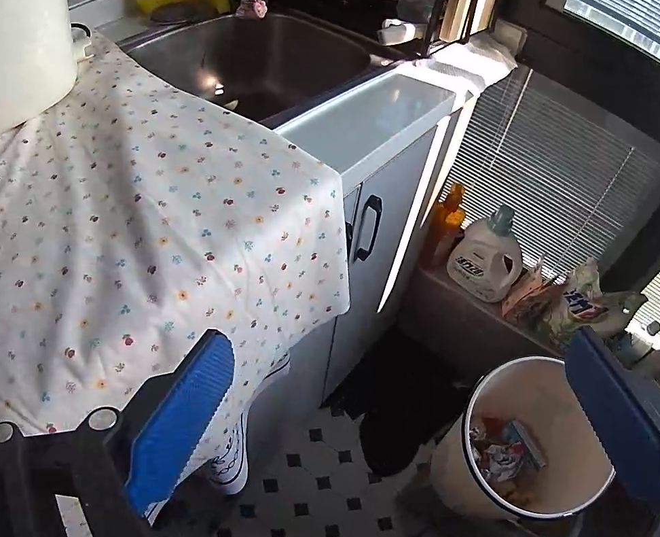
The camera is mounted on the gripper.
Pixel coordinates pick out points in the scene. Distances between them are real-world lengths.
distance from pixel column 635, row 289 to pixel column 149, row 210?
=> approximately 971mm
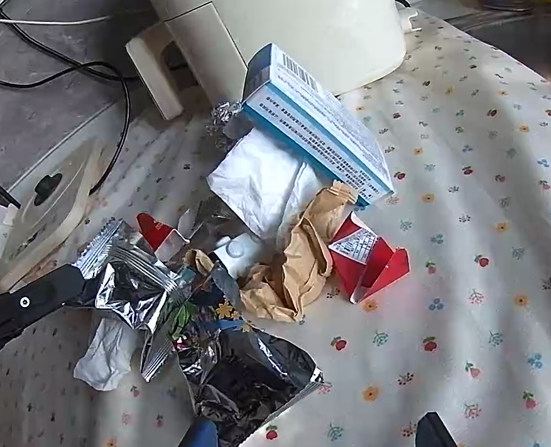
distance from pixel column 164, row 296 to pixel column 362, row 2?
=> approximately 278mm
